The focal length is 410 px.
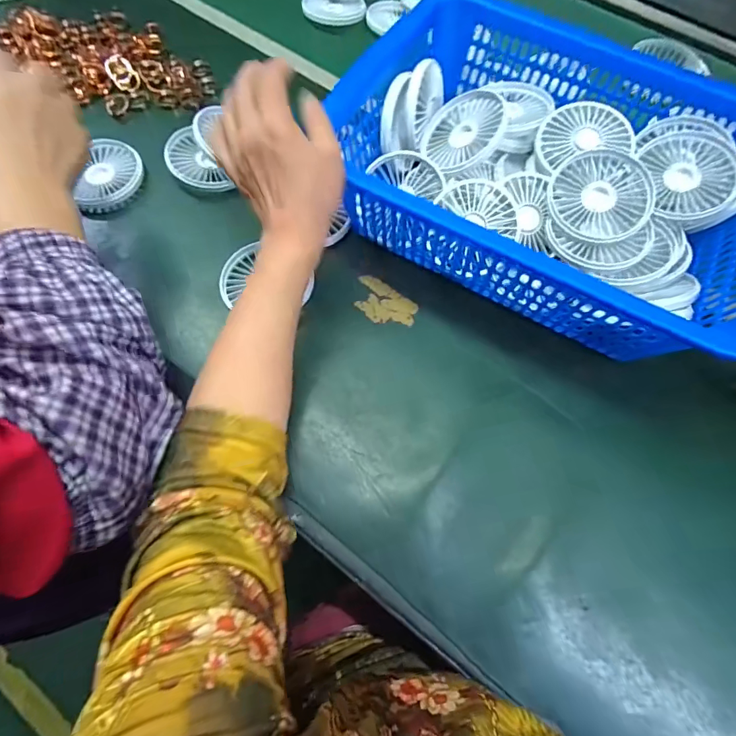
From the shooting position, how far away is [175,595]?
0.640 feet

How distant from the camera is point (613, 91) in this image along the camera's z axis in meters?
0.41

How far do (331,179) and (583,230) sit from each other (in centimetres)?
23.3

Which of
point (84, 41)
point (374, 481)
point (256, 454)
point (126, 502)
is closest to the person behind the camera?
point (126, 502)

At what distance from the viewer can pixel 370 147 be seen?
1.322 ft

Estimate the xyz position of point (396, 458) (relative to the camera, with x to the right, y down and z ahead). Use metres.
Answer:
(0.025, 0.078, 0.356)

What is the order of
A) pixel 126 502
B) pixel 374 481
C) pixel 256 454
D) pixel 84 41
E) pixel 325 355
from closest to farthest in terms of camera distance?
pixel 126 502 < pixel 256 454 < pixel 374 481 < pixel 325 355 < pixel 84 41

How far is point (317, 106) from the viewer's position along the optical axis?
314 millimetres

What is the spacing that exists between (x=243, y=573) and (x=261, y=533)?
0.04 metres

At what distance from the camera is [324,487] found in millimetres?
346

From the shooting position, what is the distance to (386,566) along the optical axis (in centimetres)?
32.3

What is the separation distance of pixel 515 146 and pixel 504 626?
438mm

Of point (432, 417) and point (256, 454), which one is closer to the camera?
point (256, 454)

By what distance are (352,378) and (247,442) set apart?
0.407 feet

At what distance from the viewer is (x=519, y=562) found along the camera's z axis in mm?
336

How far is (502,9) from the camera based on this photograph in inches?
16.14

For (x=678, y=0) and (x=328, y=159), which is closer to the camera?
(x=328, y=159)

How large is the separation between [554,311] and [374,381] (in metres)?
0.17

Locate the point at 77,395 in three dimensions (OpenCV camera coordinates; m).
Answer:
(-0.157, 0.015, 0.223)

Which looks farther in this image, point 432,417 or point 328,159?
point 432,417

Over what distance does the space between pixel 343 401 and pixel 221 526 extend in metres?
0.16

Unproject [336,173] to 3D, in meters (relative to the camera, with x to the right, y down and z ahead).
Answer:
(-0.023, -0.142, 0.301)

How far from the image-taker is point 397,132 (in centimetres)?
41.8
